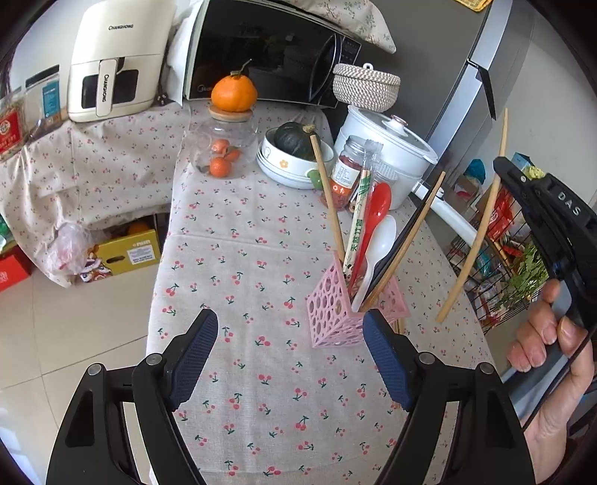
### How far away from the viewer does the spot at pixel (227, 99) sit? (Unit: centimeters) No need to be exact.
around 31 centimeters

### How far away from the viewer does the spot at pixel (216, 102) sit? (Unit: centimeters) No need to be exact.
around 32 centimeters

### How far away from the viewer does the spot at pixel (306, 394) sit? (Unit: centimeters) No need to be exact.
around 22 centimeters

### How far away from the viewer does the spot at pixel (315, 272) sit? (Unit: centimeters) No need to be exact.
around 34 centimeters

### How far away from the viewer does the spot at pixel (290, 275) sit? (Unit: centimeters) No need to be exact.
around 32 centimeters

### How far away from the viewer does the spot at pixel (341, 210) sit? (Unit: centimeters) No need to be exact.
around 46 centimeters

